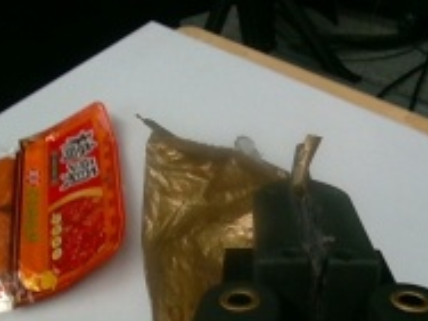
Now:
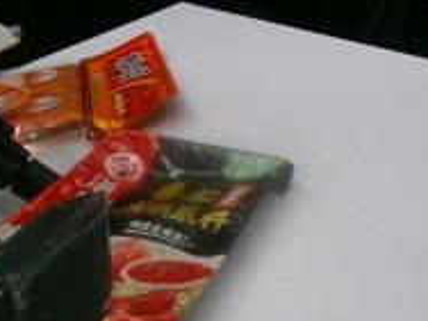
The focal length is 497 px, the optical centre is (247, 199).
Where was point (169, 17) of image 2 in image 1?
[133, 51]
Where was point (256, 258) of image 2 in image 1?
out of view
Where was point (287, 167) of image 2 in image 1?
out of view
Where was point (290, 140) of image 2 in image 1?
hidden
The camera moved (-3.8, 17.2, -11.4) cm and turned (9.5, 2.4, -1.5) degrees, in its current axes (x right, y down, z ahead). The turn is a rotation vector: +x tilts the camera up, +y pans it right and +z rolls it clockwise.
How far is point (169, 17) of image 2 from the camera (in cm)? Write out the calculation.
In image 1: (133, 51)
Lens distortion: small
With the camera's turn undone = (133, 51) rotated by (-9.5, -2.4, 1.5) degrees = (118, 133)
Disparity in y = 133 − 17 = 116 px
Pixels from centre = 133 − 199 = -66 px
Depth = (focal length × move down − pixels from centre × move ahead) / disparity = (497 × 17.2 − (-66) × (-11.4)) / 116 = (8548.4 − 752.4) / 116 = 7796 / 116 = 67.2 cm
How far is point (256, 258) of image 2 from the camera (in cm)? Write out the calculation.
In image 1: out of view, so can't triangulate
Depth by eye ≈ 30.8 cm
